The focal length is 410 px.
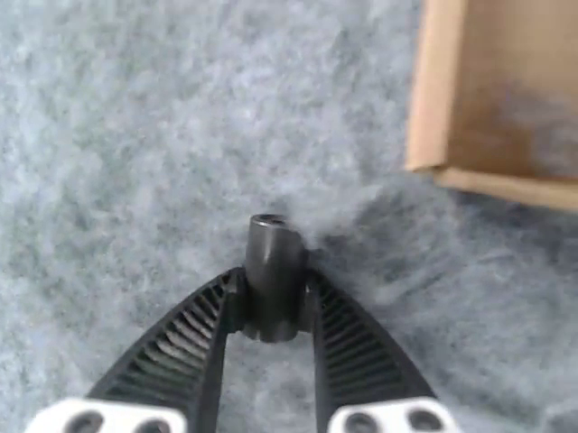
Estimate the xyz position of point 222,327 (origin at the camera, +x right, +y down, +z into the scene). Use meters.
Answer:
(-0.016, 0.029, 0.105)

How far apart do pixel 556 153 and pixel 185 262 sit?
0.423 feet

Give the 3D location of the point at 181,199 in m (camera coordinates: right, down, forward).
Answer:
(-0.040, -0.005, 0.157)

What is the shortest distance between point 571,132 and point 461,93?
0.102ft

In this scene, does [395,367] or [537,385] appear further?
[537,385]

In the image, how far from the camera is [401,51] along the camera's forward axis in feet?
0.412

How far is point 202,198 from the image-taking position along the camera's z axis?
15.4 centimetres

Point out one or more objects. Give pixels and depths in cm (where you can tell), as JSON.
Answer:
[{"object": "cardboard box", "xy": [433, 90]}, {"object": "black sleeve", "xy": [269, 248], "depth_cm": 11.9}]

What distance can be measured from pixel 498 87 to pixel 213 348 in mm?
105

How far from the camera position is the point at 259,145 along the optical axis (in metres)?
0.144

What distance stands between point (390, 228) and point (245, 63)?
0.076m

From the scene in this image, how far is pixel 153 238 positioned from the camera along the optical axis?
164 millimetres

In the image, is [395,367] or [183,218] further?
[183,218]

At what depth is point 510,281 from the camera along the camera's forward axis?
0.124 metres

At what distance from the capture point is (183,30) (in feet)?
0.488

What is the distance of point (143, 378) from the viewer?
82 millimetres

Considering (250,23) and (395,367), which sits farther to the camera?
(250,23)

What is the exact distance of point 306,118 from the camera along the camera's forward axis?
13.8 cm
